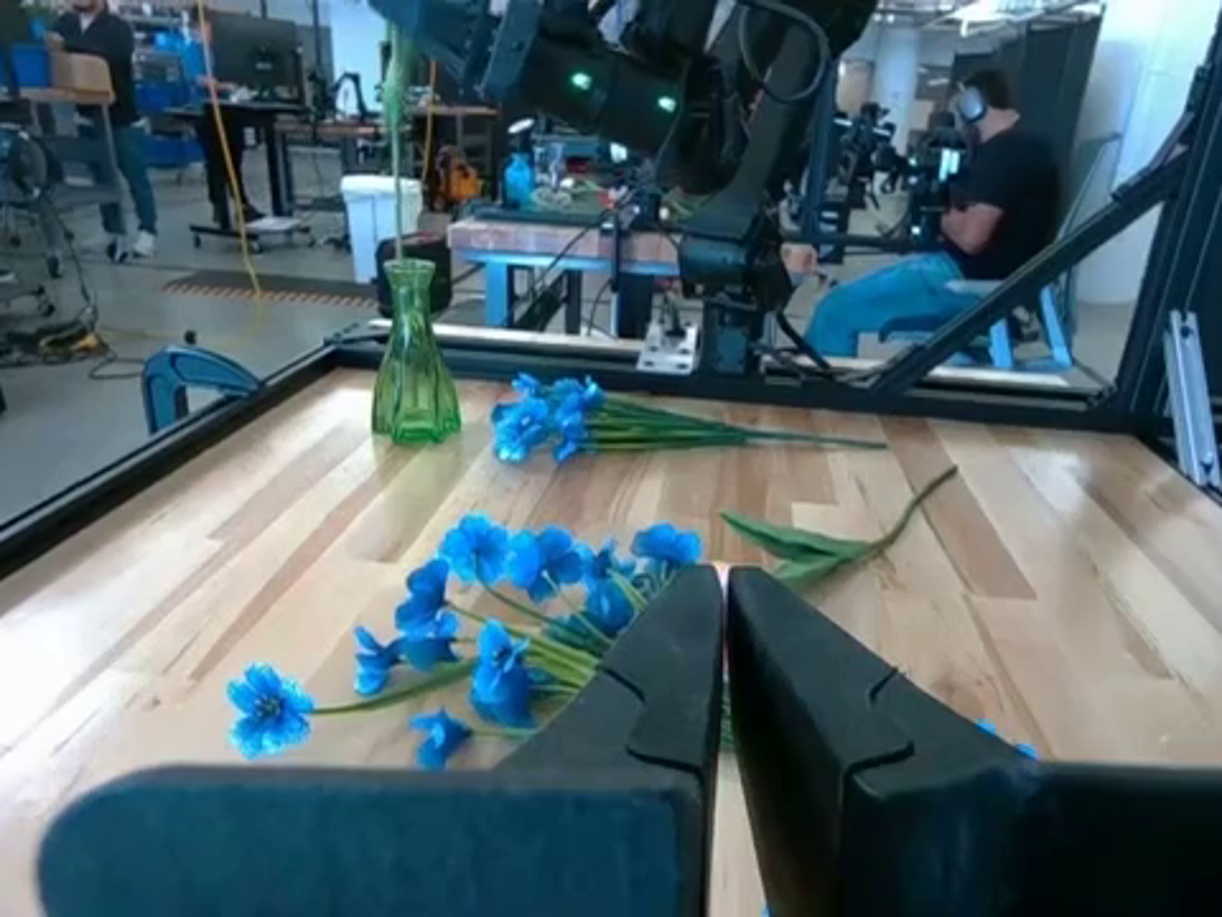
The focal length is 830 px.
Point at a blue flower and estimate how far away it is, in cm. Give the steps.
Pixel: (273, 727)
Edge pixels: (266, 667), (275, 750)
Apparent size = √((275 − 266)² + (750 − 667)²) = 83 px
True size ≈ 3.0 cm
Distance = focal length × true size ÷ apparent size = 830 × 3.0 ÷ 83 = 30.0 cm
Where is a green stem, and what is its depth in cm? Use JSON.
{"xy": [454, 671], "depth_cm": 36.3}
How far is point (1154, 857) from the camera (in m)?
0.036
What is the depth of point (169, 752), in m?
0.318
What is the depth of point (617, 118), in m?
0.548
